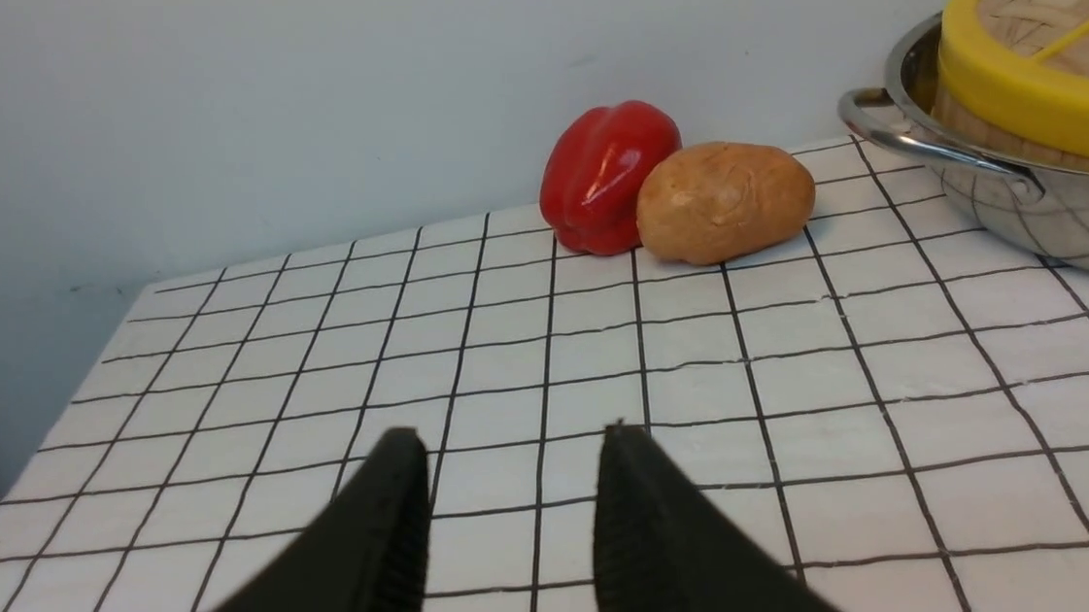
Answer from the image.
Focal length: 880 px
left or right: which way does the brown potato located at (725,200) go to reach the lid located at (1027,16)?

Right

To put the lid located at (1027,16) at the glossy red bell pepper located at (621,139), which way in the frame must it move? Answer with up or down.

Down

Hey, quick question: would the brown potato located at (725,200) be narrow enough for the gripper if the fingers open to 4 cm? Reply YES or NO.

NO

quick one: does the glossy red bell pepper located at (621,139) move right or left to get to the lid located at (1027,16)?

Right

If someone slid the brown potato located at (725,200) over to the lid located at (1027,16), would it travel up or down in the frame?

Up

